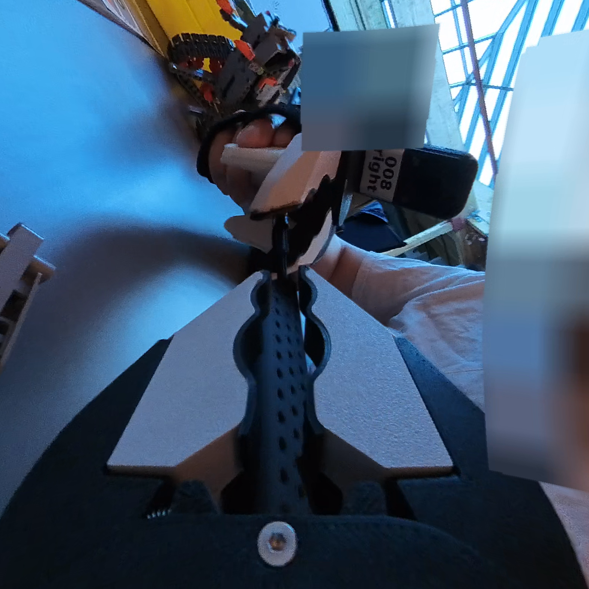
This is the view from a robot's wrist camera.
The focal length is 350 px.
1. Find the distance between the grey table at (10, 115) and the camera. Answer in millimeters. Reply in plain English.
The grey table at (10, 115) appears at a camera distance of 167 mm.
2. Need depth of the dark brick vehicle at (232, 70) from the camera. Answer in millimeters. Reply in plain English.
The range from the camera to the dark brick vehicle at (232, 70) is 456 mm.
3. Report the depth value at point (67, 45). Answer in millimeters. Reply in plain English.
From the viewpoint of this photo, point (67, 45) is 245 mm away.
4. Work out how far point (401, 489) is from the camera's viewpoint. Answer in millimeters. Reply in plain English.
The photo places point (401, 489) at a depth of 60 mm.
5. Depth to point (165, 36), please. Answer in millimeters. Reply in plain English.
In camera coordinates, point (165, 36) has a depth of 521 mm.
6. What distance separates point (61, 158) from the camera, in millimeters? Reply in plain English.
Seen from the camera, point (61, 158) lies at a depth of 187 mm.
